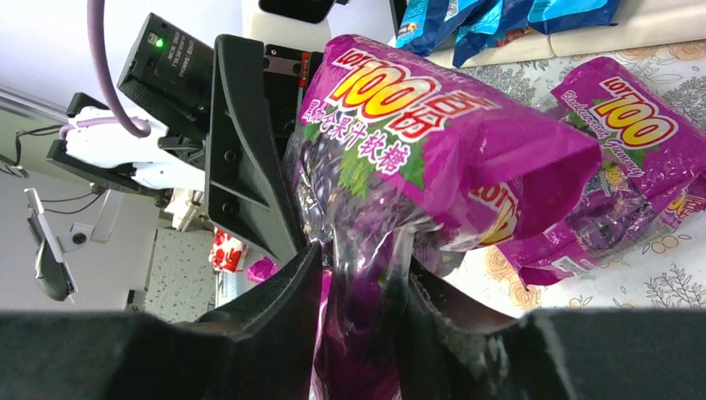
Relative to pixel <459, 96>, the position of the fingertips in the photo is lower.
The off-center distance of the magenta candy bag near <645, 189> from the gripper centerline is 190 millimetres to the right.
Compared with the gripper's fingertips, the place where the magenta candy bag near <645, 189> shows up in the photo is higher.
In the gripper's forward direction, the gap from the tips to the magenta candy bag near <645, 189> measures 75 millimetres.
